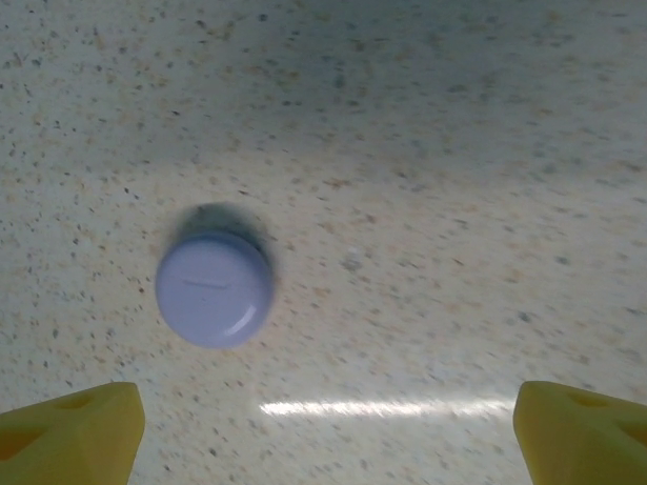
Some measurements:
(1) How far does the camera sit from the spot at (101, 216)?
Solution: approximately 0.185 metres
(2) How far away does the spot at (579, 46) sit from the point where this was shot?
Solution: approximately 0.146 metres
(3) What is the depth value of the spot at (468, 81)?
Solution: approximately 0.153 metres
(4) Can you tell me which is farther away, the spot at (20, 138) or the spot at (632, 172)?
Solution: the spot at (20, 138)
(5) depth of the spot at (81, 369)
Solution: approximately 0.201 metres
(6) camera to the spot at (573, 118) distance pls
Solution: approximately 0.150 metres
